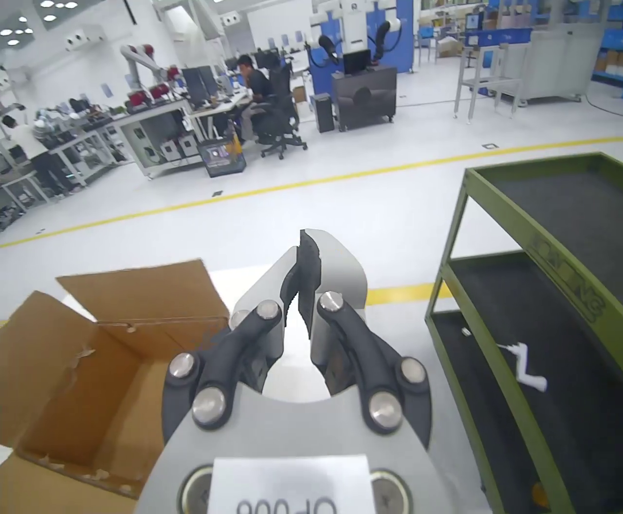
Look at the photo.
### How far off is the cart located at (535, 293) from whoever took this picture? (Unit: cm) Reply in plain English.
The depth of the cart located at (535, 293) is 65.5 centimetres.

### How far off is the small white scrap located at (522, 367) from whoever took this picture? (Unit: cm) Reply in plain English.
The depth of the small white scrap located at (522, 367) is 50.4 centimetres.

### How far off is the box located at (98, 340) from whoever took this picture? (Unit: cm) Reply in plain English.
The depth of the box located at (98, 340) is 44.5 centimetres.

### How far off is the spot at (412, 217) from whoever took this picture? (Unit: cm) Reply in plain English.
The depth of the spot at (412, 217) is 171.4 centimetres.

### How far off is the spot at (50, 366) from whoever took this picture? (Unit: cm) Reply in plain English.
The depth of the spot at (50, 366) is 36.6 centimetres.

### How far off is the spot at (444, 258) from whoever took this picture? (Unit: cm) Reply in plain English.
The depth of the spot at (444, 258) is 76.1 centimetres.

